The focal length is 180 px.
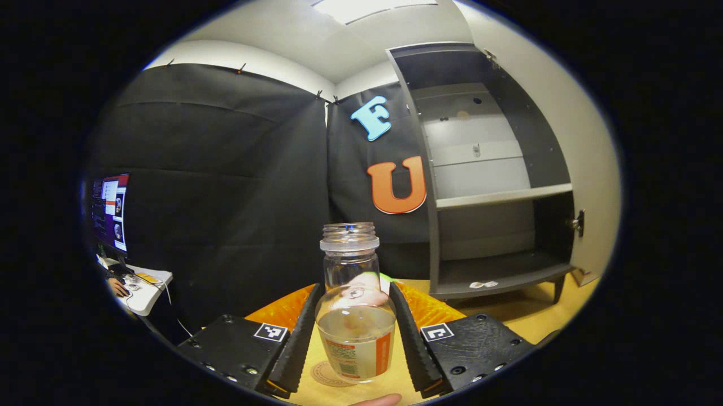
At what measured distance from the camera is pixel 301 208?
85.5 centimetres

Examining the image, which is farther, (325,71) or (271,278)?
(325,71)

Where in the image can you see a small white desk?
(143, 287)

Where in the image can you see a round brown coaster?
(323, 373)

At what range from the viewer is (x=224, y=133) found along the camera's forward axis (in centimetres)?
59.1

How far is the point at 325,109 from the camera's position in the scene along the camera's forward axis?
1131mm

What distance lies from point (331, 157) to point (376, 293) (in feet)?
3.295

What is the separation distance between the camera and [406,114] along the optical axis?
0.848 meters

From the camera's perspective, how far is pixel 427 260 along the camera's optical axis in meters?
0.687

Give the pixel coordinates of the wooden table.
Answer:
(531,325)

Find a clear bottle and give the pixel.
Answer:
(355,332)

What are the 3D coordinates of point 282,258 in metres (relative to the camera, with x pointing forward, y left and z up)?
(0.752, 0.369, -0.289)

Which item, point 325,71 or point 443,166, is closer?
point 443,166

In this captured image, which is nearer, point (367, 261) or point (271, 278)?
point (367, 261)

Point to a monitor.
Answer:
(110, 212)

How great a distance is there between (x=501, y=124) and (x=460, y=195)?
0.368 metres

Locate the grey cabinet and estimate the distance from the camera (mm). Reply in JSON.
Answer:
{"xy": [497, 195], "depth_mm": 240}

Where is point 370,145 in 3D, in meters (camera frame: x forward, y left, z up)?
(0.943, -0.055, 0.376)

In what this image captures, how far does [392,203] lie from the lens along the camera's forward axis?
81.4 centimetres

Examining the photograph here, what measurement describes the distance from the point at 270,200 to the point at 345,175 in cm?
42.5

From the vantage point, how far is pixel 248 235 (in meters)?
0.684

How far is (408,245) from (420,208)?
0.192m

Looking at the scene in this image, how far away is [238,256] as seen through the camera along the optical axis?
63.3 centimetres
